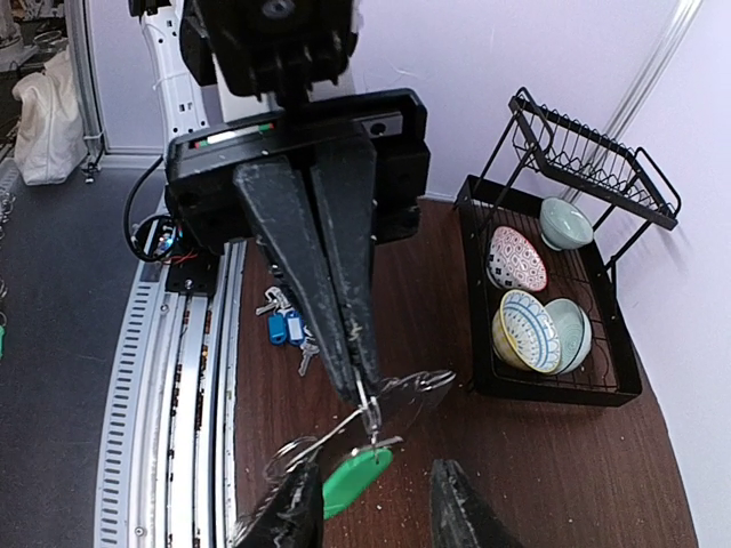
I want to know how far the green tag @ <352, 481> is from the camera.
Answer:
approx. 11.6 centimeters
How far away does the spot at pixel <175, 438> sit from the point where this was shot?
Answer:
approx. 36.0 centimeters
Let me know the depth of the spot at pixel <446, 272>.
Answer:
approx. 61.4 centimeters
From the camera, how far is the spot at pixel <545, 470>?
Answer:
approx. 43.5 centimeters
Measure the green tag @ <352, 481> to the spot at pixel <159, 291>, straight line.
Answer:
approx. 44.4 centimeters
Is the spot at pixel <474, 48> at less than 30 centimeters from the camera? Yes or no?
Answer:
no
